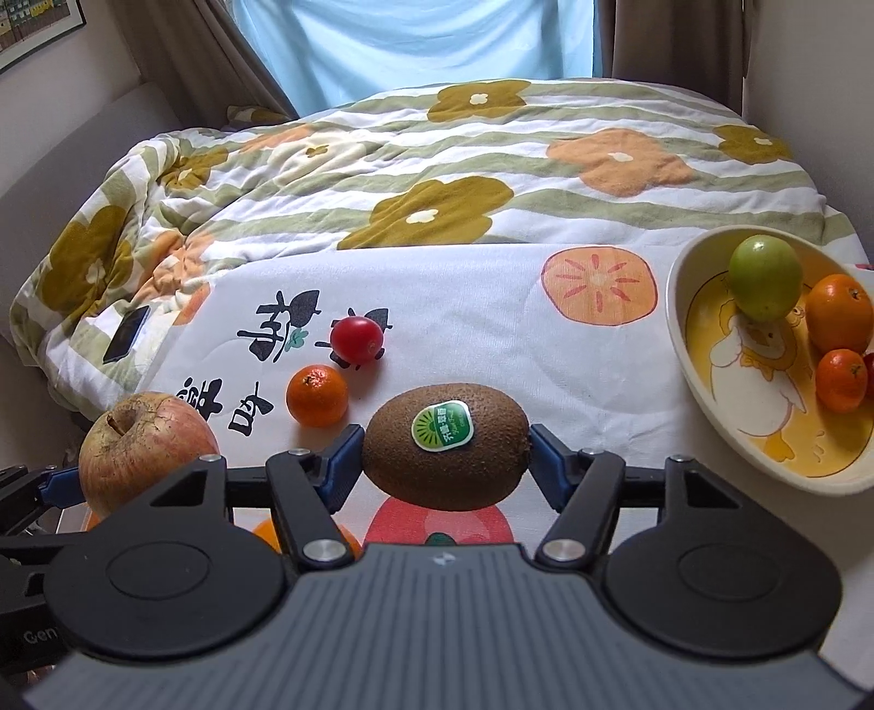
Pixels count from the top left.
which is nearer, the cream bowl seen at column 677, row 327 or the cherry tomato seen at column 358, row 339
The cream bowl
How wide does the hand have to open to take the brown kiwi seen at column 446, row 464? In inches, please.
2.0 inches
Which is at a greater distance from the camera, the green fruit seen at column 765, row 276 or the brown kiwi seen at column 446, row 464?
The green fruit
